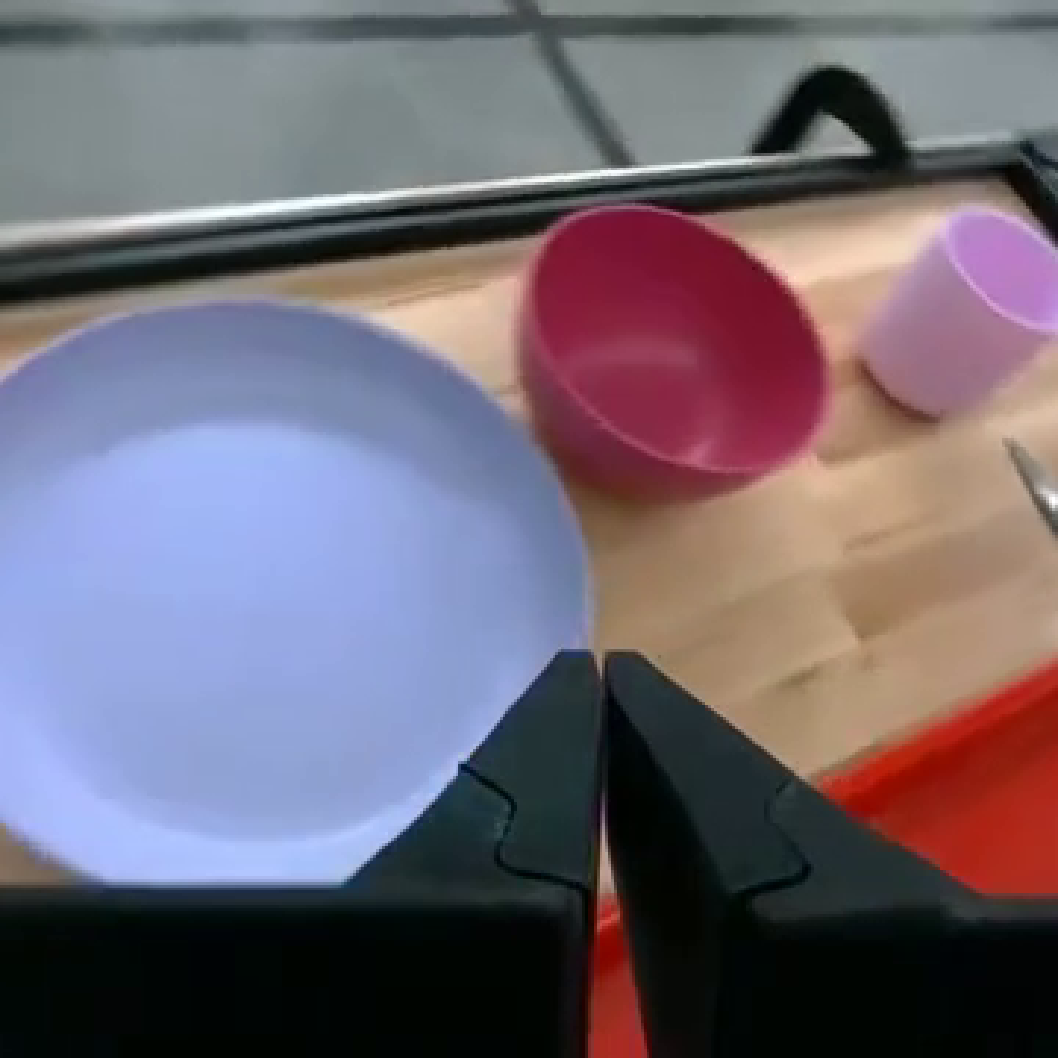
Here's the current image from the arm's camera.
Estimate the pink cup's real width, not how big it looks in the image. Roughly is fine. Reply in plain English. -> Best guess: 79mm.
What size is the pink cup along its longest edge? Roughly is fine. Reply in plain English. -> 117mm or so.
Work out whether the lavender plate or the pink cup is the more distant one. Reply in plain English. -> That's the pink cup.
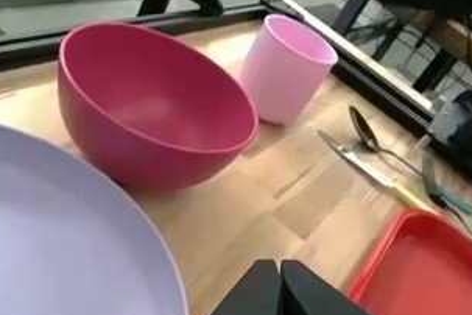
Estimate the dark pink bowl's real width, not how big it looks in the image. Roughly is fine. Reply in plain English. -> Best guess: 140mm.
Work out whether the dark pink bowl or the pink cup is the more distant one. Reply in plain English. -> That's the pink cup.
